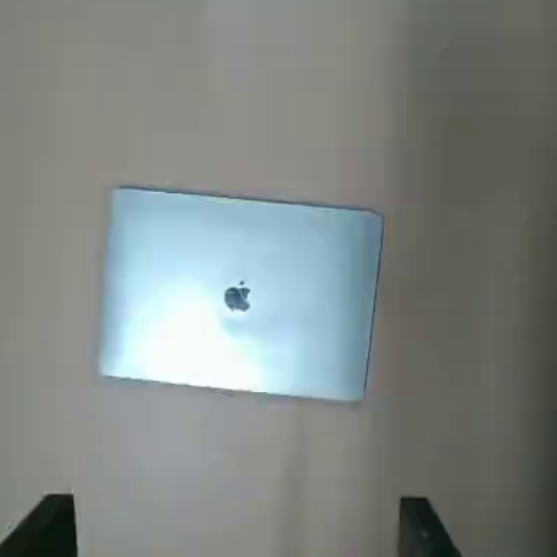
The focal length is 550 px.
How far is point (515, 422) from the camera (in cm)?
63.0
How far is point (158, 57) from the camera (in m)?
0.61
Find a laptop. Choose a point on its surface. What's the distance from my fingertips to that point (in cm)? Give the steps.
Where the fingertips would meet: pixel (240, 505), depth ≈ 15.6 cm
Laptop: pixel (246, 296), depth ≈ 62.9 cm
Forward = object depth - fingertip depth = 62.9 - 15.6 = 47.3 cm
Right of the fingertips ≈ -1.8 cm
Down from the fingertips ≈ -8.5 cm
Total distance = √(forward² + right² + down²) = √(47.3² + (-1.8)² + (-8.5)²) = 48.1 cm
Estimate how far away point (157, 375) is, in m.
0.64
